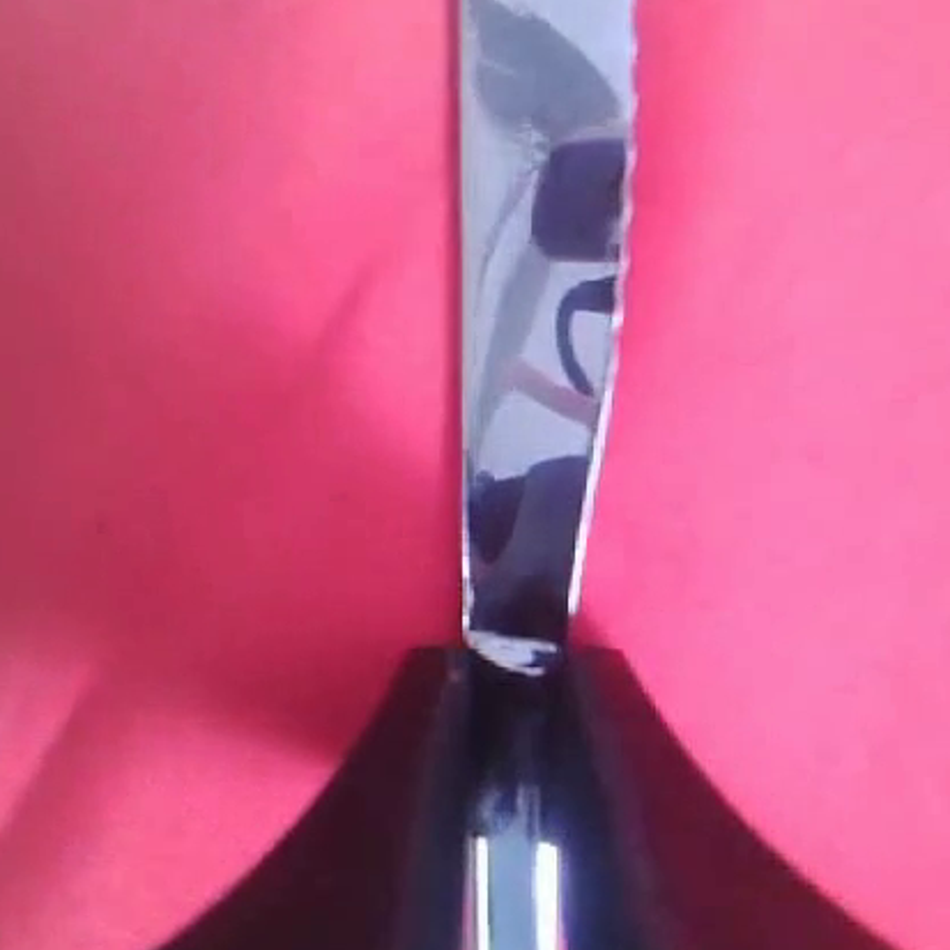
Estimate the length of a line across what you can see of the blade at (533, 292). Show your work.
True size ≈ 1.5 cm
Edges: (463, 292), (619, 292)
Size in pixels = 619 − 463 = 156 px
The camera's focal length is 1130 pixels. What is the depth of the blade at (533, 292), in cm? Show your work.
Depth = focal length × true size / size in pixels = 1130 × 1.5 / 156 = 10.9 cm
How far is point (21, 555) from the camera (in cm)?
11.9
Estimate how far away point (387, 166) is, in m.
0.108
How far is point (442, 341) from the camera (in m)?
0.111
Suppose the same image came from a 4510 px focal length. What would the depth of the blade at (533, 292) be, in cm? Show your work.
Depth = focal length × true size / size in pixels = 4510 × 1.5 / 156 = 43.4 cm
